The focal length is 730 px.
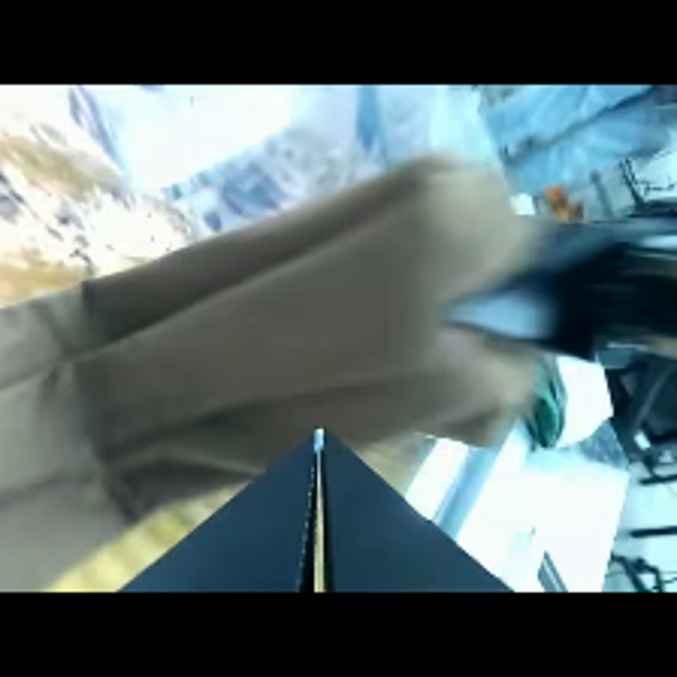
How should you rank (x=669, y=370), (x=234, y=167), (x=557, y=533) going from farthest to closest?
(x=669, y=370) → (x=557, y=533) → (x=234, y=167)

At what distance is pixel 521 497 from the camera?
86.3cm

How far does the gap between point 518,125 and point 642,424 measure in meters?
0.868

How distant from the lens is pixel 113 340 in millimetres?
472

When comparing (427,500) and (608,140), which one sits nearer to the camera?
(427,500)

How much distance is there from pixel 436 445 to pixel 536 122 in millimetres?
1498

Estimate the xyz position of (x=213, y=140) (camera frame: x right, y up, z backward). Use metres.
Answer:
(-0.086, 0.176, -0.608)

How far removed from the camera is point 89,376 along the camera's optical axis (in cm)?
44.9

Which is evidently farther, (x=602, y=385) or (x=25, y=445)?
(x=602, y=385)

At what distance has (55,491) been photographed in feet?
1.416

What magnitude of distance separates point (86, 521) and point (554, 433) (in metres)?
0.628

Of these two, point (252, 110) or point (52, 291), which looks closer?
point (52, 291)

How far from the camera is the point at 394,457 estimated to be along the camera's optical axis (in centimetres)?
70.7

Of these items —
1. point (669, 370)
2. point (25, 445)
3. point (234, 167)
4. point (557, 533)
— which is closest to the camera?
point (25, 445)

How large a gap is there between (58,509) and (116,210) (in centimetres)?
21.5

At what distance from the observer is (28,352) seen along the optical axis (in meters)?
0.438

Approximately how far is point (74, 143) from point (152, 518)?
10.41 inches

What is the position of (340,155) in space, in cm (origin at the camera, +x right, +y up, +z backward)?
(2.5, 19.9, -74.2)

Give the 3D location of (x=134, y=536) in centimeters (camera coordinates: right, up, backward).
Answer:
(-11.8, -12.2, -47.5)

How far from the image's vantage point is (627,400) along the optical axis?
1792 millimetres

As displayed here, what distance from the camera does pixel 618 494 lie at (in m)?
1.099

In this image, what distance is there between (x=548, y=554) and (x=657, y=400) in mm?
1097

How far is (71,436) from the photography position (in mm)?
446
